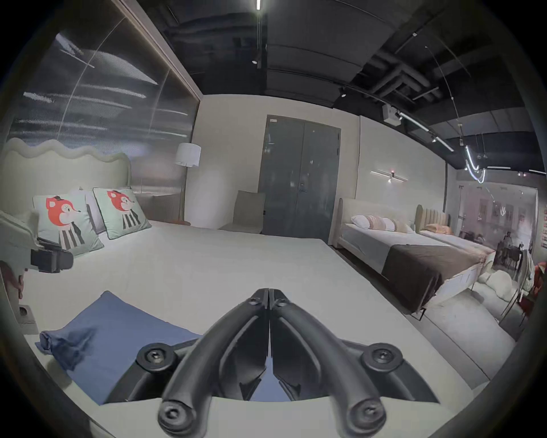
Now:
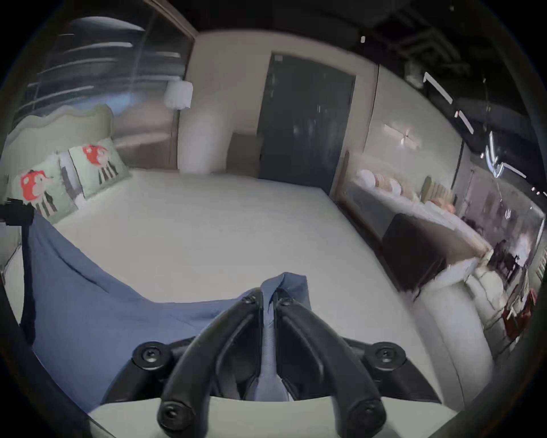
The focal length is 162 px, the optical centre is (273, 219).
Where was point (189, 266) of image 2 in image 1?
[230, 298]
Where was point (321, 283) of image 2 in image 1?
[330, 303]
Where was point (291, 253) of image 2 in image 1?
[304, 287]
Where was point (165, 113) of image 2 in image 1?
[176, 171]
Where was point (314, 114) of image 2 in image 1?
[308, 168]
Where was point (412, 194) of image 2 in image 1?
[406, 227]
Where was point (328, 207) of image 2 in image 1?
[329, 251]
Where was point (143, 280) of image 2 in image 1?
[192, 308]
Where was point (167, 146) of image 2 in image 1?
[178, 201]
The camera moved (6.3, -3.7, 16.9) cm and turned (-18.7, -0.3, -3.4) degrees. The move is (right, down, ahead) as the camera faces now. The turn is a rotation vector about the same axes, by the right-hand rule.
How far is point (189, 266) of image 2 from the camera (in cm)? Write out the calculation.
Match in image 1: (230, 298)
Lens distortion: too large to triangulate
Depth: about 36.7 cm
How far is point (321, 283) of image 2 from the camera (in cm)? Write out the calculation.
Match in image 1: (330, 303)
Lens distortion: too large to triangulate
Depth: about 40.2 cm
